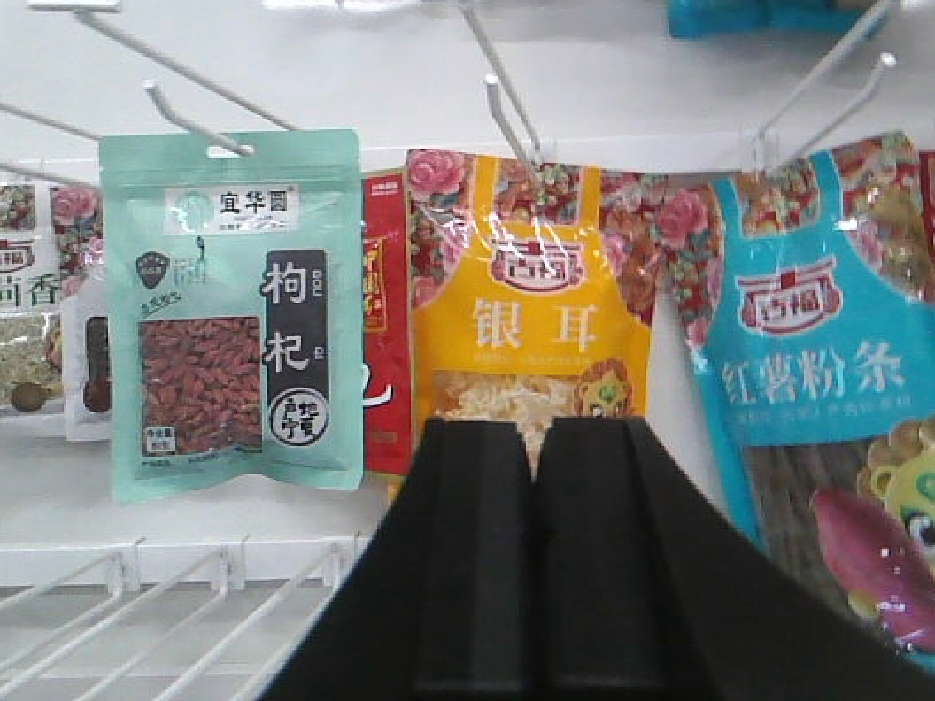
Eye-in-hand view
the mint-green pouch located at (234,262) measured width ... 0.130 m
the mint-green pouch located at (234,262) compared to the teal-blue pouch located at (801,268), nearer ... the mint-green pouch
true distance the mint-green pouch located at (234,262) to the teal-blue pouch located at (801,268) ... 0.360 m
